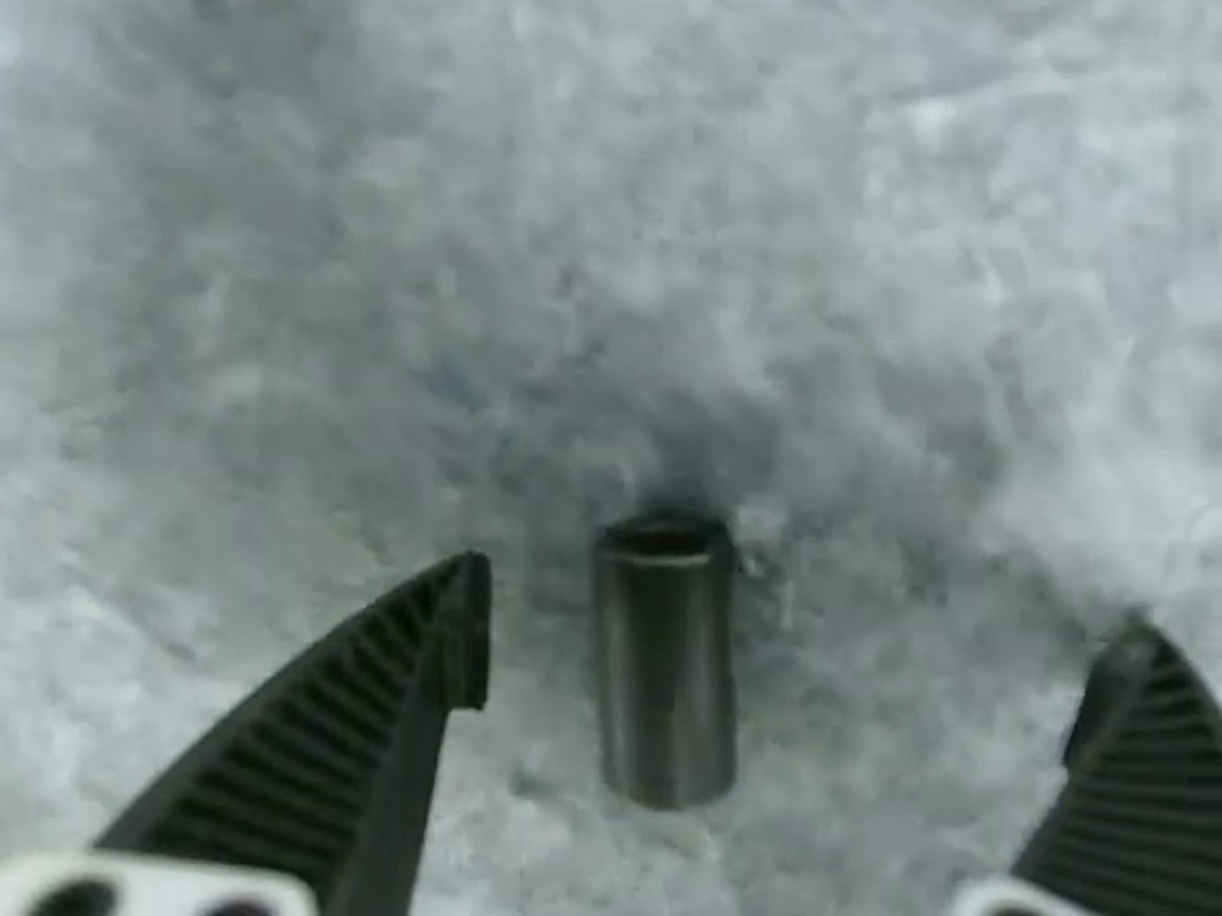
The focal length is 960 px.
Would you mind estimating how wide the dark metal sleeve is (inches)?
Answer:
Approximately 0.7 inches.
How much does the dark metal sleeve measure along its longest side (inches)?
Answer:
1.6 inches end to end.
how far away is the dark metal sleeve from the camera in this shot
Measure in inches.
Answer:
4.9 inches.
